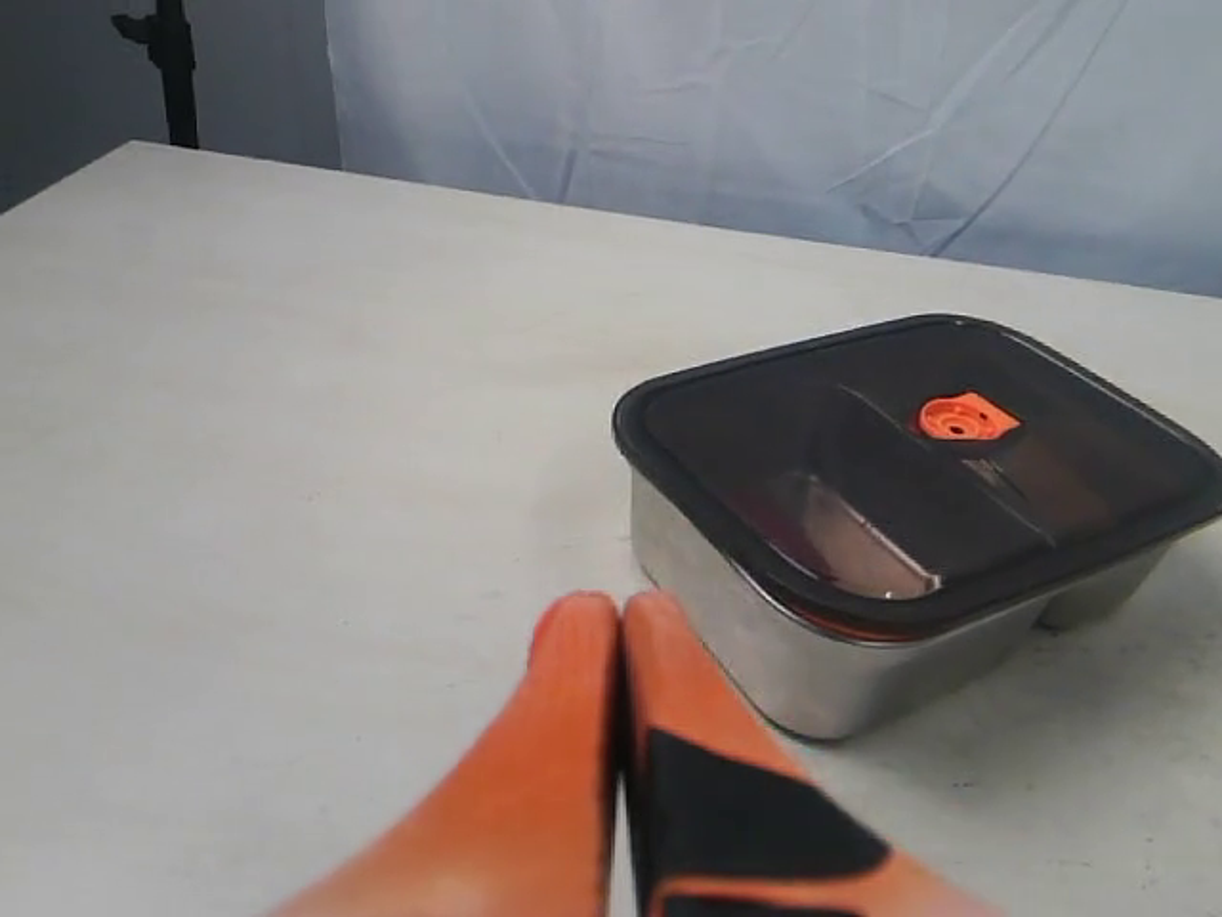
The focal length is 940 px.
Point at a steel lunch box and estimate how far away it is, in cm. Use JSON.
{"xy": [764, 612], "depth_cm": 28.9}
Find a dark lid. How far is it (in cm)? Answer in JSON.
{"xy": [821, 430], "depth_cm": 34.9}
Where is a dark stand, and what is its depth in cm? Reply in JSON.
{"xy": [178, 67], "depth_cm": 70.9}
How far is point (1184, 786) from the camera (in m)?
0.325
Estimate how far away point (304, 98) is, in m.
0.735
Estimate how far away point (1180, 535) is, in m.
0.325
